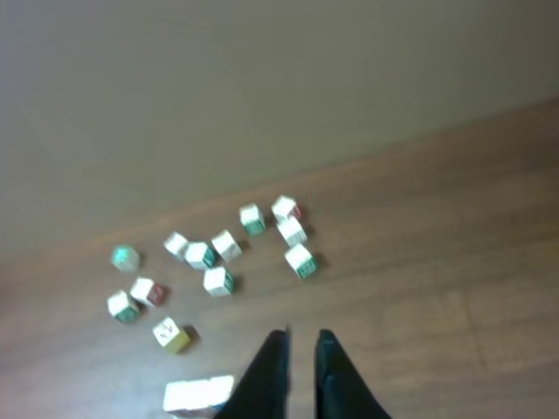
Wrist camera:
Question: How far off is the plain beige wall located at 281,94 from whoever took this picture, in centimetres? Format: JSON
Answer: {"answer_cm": 57.1}

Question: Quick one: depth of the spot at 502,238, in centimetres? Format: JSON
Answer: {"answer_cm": 47.1}

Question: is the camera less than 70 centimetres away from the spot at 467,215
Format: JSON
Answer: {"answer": true}

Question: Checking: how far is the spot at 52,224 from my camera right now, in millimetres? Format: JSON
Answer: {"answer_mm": 753}

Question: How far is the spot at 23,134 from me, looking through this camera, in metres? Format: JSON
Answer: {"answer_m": 0.602}

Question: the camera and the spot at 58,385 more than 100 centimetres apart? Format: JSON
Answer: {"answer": false}

